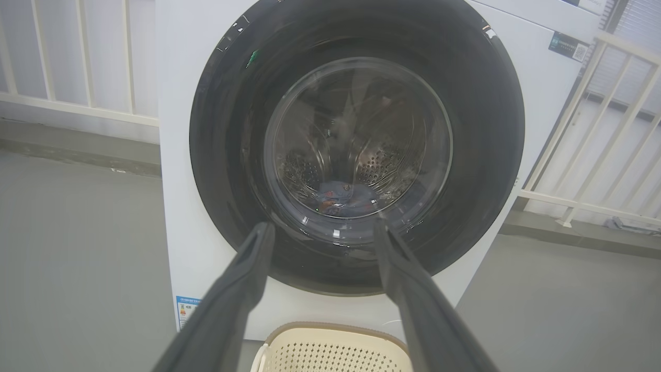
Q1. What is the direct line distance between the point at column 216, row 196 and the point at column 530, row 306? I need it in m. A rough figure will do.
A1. The distance is about 1.11 metres.

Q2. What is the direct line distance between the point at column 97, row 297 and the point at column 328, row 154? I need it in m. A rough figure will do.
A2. The distance is about 0.66 metres.

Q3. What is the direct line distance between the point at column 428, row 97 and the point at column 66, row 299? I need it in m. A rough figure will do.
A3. The distance is about 0.88 metres.

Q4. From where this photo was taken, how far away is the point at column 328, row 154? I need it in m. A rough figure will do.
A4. Depth: 0.44 metres.

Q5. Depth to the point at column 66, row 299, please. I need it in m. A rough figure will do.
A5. Its depth is about 0.56 metres.

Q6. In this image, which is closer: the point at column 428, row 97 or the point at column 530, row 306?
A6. Looks like the point at column 428, row 97.

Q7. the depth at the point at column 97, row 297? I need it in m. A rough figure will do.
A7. 0.58 metres from the camera.

